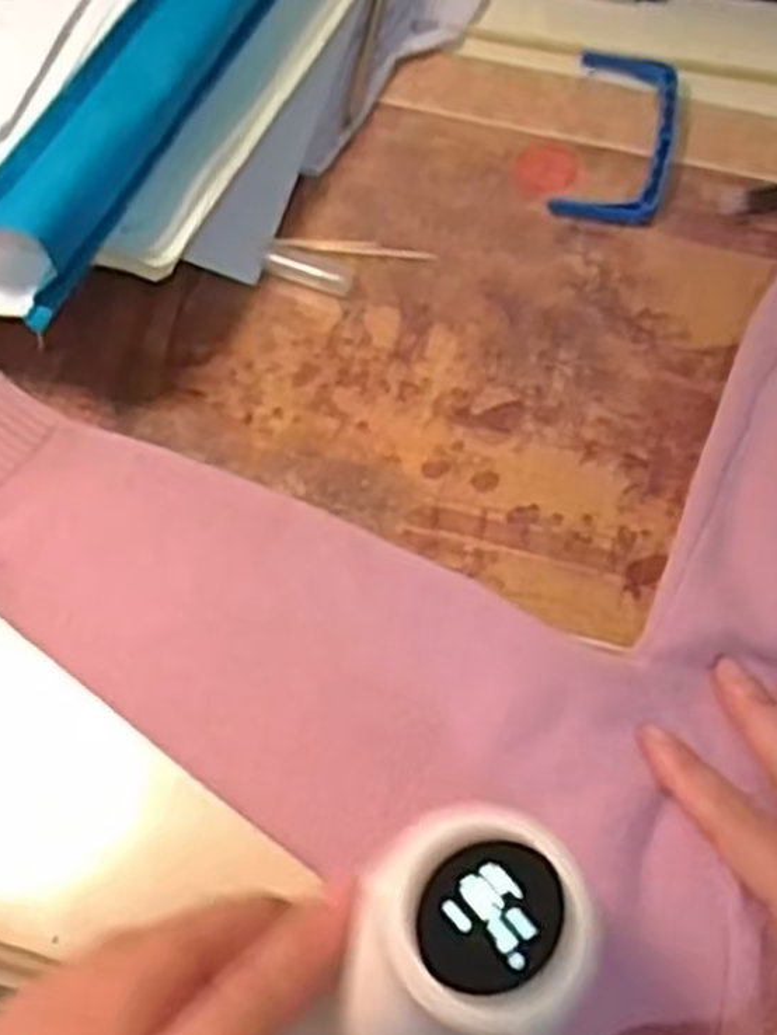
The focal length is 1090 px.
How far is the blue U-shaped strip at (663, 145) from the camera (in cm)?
51.8
